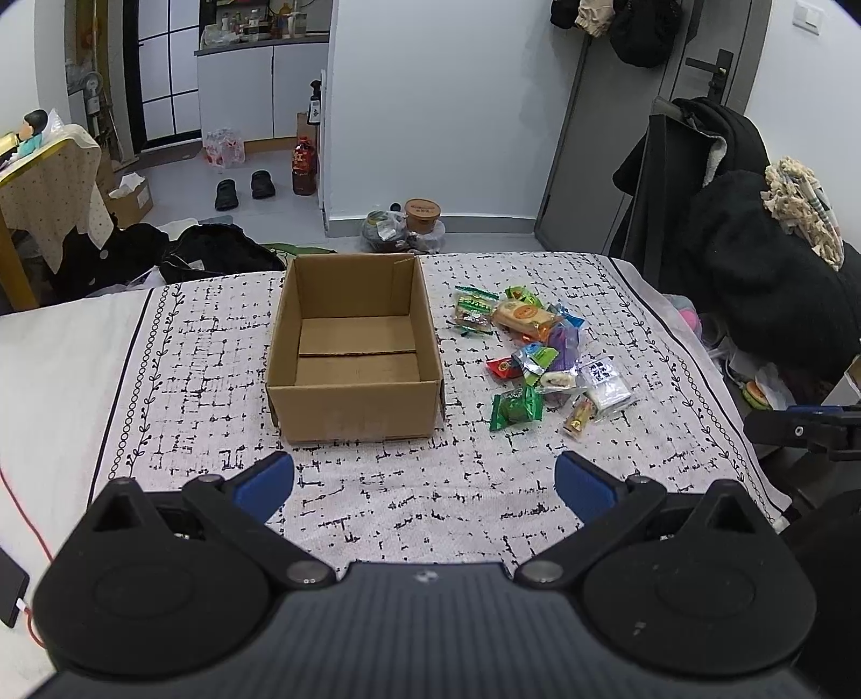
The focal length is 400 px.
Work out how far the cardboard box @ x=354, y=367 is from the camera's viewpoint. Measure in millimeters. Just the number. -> 470
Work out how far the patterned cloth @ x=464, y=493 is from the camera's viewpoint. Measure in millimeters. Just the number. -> 349
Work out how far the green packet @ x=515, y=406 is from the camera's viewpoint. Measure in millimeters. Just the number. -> 416
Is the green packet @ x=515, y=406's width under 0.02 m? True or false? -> false
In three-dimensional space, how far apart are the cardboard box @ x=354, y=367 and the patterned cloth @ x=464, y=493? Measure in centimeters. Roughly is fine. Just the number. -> 20
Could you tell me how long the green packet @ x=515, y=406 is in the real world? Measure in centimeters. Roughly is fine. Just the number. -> 6
